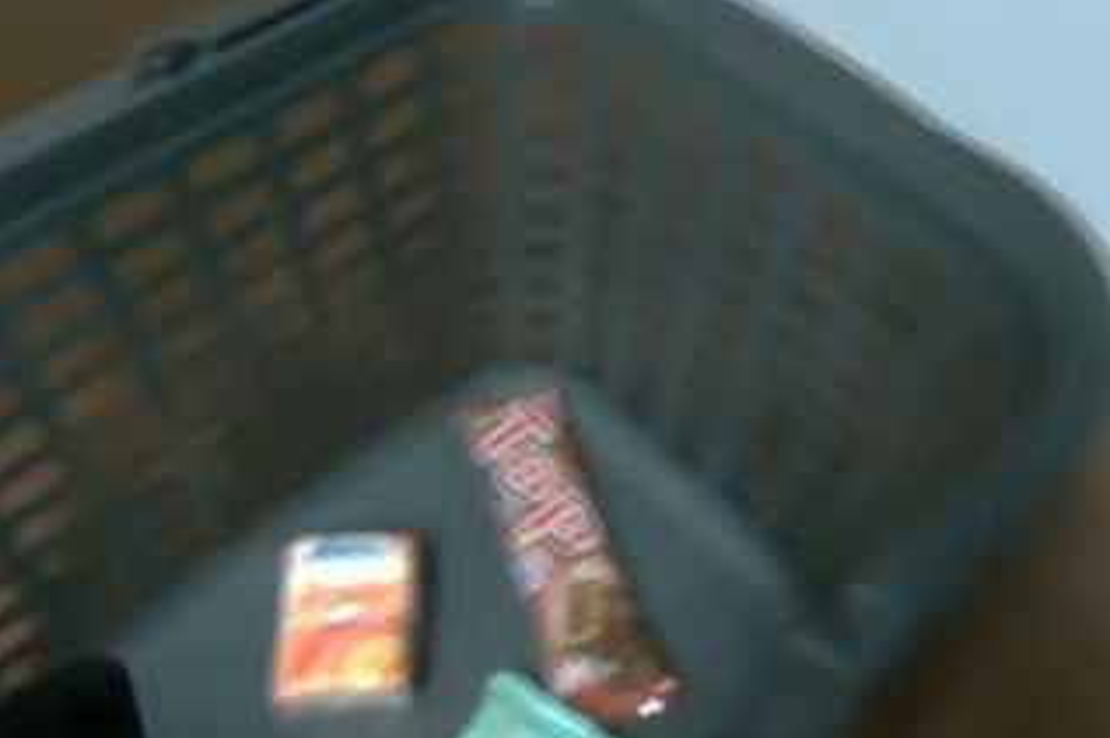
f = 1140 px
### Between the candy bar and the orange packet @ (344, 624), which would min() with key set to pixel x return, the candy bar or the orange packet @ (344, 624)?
The orange packet

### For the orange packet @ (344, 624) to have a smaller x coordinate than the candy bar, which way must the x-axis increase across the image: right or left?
Right

